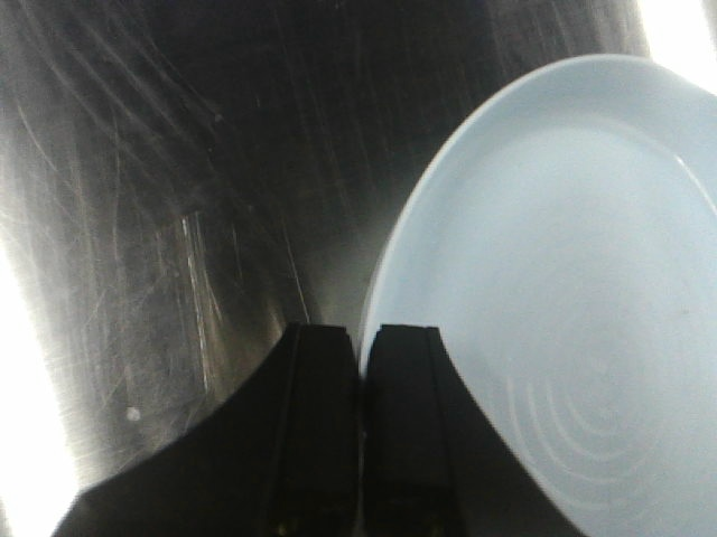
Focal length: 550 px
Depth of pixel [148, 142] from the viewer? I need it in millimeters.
Somewhere near 196 millimeters.
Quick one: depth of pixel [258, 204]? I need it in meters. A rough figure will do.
Depth: 0.21 meters.
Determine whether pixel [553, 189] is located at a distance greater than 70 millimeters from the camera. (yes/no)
Yes.
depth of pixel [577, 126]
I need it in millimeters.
162 millimeters, roughly.
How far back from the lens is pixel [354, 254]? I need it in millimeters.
214 millimeters, roughly.
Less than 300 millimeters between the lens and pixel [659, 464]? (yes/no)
Yes.
